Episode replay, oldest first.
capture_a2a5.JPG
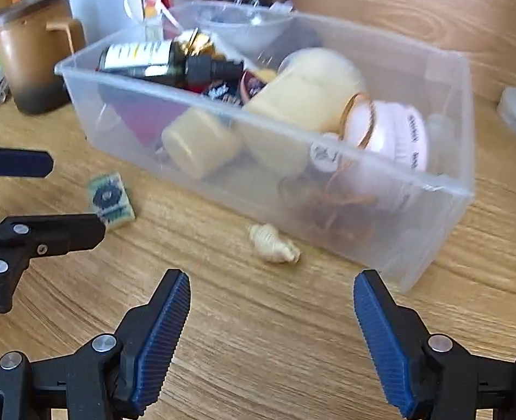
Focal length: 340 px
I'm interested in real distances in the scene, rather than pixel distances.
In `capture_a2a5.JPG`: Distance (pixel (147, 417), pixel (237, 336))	0.058 metres
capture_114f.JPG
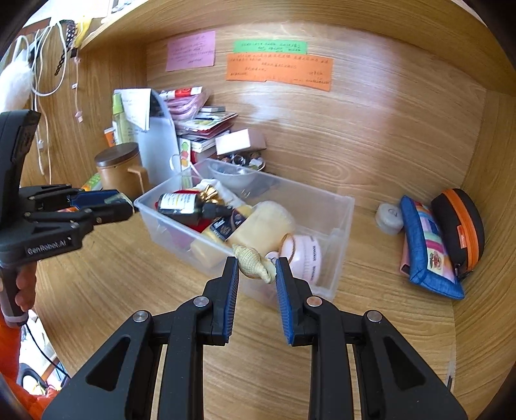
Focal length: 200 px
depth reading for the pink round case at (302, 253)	0.189 metres
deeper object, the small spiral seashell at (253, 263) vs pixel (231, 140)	Pixel (231, 140)
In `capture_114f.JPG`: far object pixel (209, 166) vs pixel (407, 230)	Pixel (209, 166)
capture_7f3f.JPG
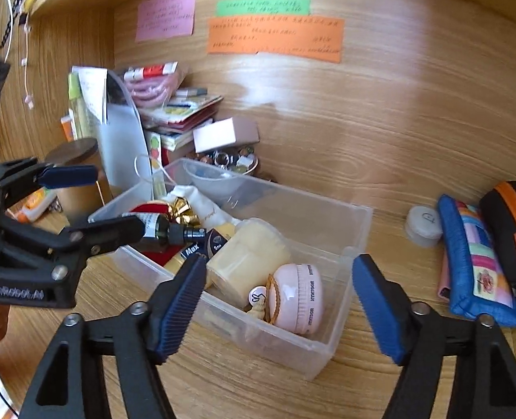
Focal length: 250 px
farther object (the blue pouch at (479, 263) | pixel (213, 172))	Pixel (213, 172)
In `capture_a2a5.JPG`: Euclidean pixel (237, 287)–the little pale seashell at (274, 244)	0.029 metres
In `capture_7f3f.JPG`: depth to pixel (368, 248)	0.298 metres
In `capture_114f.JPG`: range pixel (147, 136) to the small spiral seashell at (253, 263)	0.370 metres
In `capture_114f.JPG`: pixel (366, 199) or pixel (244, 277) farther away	Pixel (366, 199)
